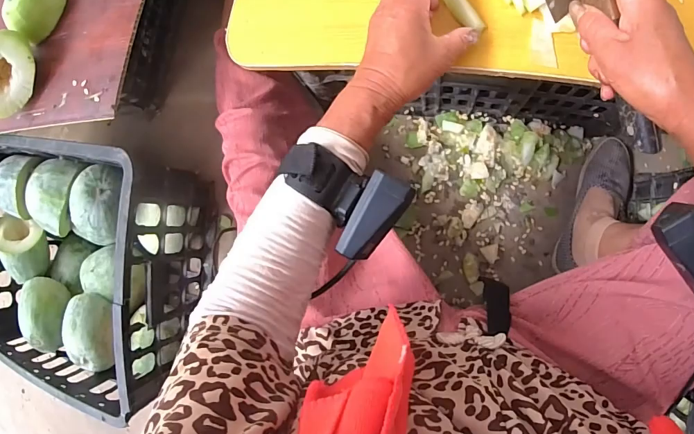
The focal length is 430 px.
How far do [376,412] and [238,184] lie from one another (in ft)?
1.25

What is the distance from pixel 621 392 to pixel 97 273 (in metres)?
0.76

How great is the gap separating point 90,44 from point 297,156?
393mm

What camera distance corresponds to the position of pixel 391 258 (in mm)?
490

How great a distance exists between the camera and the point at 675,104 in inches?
6.98

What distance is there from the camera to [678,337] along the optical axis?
248 millimetres

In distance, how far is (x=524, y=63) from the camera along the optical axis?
34.5 centimetres

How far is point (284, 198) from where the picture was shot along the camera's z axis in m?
0.30

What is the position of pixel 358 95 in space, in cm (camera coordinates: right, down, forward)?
(0.7, -9.0, 31.2)

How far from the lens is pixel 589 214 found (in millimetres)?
534

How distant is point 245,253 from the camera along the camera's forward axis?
0.29 meters

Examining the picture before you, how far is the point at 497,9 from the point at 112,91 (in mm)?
436

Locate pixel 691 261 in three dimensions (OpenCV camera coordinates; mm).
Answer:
(205, 28, 194)

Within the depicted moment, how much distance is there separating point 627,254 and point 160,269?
58.7 centimetres

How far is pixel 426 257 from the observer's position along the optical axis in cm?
65.8

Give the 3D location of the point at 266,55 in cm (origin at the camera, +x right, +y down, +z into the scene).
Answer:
(-8.5, -15.7, 39.6)

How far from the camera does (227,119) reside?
0.53m
